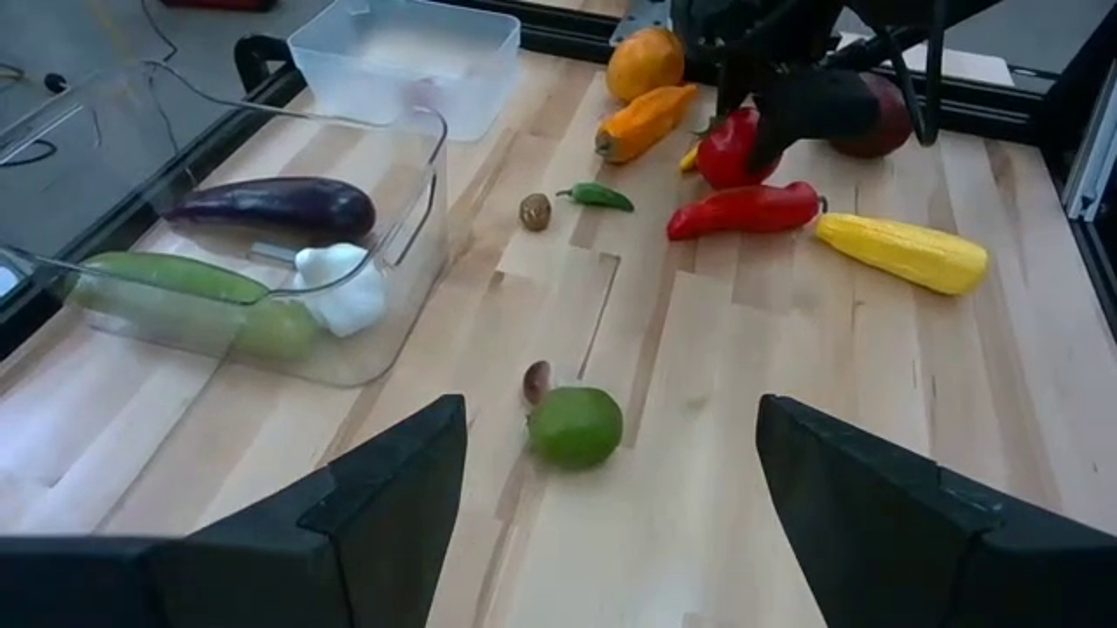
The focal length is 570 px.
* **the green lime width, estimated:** 53 mm
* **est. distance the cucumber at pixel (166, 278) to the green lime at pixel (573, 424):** 270 mm
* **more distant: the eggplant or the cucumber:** The eggplant
